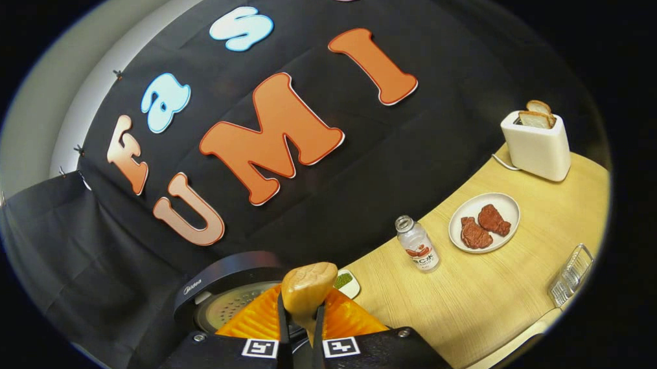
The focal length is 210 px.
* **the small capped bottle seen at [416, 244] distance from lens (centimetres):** 41
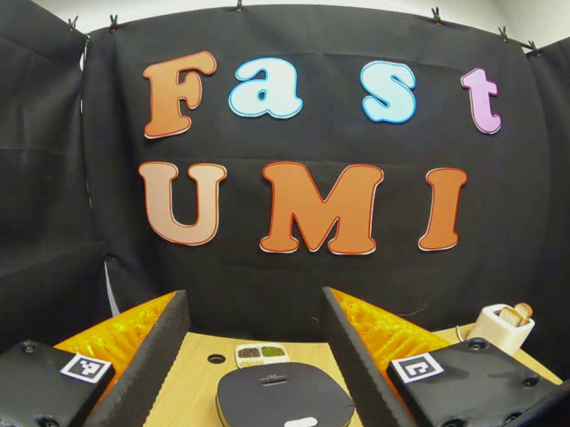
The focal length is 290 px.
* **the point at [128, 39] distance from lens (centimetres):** 75
